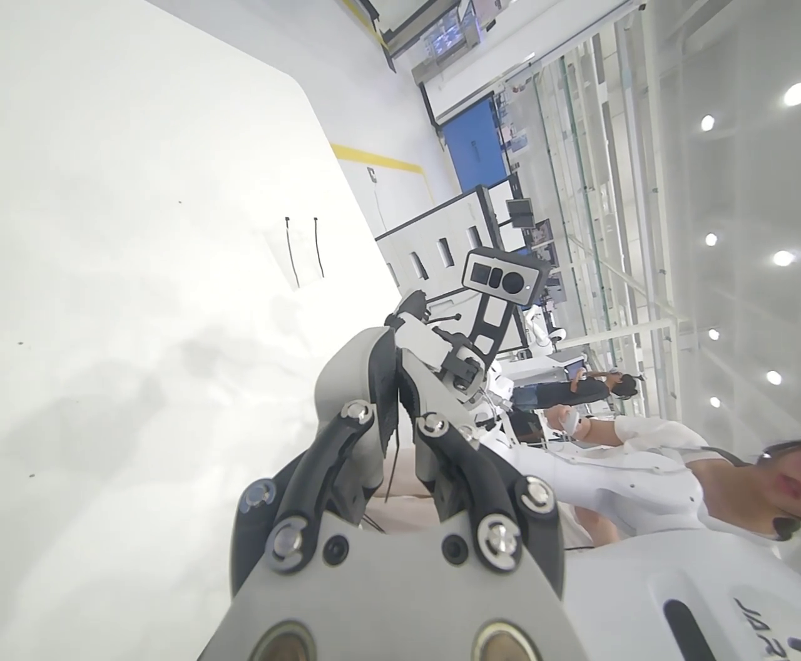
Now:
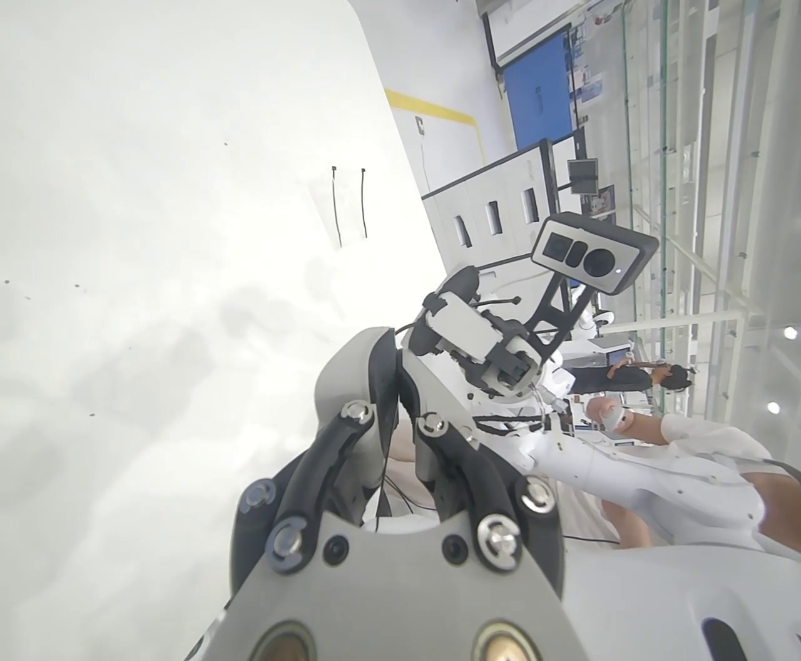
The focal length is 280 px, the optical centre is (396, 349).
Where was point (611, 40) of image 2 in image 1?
[529, 103]
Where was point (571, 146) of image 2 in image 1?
[507, 188]
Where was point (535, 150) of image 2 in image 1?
[473, 194]
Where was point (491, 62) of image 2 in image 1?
[431, 121]
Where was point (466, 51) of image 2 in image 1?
[407, 112]
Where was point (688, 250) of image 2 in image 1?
[619, 270]
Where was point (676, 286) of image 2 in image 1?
[615, 302]
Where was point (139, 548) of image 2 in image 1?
[95, 605]
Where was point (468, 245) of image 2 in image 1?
[425, 277]
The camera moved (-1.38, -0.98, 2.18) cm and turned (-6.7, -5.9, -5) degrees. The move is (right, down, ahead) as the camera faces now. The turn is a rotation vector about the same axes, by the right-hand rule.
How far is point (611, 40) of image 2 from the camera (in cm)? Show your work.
In image 1: (529, 103)
Lens distortion: too large to triangulate
Depth ~ 315.8 cm
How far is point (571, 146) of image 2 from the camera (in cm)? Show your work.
In image 1: (507, 188)
Lens distortion: small
Corrected for the turn = (507, 188) rotated by (6.7, 5.9, 5) degrees = (570, 144)
Parallax in y = 144 - 146 = -2 px, too small to triangulate
Depth ~ 328.9 cm
